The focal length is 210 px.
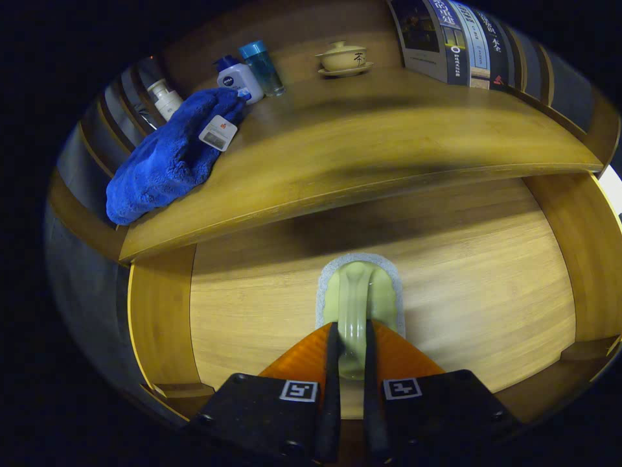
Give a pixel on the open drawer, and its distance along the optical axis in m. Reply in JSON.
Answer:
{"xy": [481, 272], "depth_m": 0.153}

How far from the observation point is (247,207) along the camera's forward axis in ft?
0.40

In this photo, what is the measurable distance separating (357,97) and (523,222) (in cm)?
24.8

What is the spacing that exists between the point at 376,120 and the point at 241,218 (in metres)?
0.12

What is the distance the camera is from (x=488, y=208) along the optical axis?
178 millimetres

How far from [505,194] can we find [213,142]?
333mm

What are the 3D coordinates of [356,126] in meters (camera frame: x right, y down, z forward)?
(0.029, -0.089, 0.133)

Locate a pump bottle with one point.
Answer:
(164, 97)

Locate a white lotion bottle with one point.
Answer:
(239, 79)

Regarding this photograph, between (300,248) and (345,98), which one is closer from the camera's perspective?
(345,98)

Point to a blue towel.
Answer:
(171, 155)

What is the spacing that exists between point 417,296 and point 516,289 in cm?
11.0

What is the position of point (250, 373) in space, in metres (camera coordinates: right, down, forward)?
(-0.082, 0.181, 0.188)

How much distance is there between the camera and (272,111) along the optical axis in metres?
0.21

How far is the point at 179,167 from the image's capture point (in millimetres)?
125

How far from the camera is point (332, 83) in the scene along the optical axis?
0.23 metres

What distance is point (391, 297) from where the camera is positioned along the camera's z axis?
0.15m

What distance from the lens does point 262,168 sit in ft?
0.46

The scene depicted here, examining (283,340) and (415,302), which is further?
(283,340)

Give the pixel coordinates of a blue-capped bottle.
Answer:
(262, 65)

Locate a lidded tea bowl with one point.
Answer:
(343, 58)

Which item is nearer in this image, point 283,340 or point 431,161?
point 431,161

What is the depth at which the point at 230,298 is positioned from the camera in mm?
242
